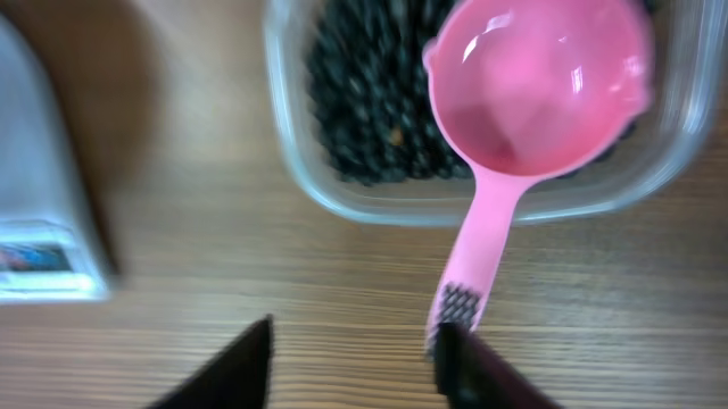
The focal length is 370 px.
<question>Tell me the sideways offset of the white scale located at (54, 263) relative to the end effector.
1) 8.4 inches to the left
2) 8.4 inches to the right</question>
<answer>1</answer>
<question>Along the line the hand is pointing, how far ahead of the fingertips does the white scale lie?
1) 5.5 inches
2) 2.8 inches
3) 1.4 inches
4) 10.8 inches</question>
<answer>1</answer>
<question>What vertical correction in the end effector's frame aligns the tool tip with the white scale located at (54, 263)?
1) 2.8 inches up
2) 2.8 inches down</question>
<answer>2</answer>
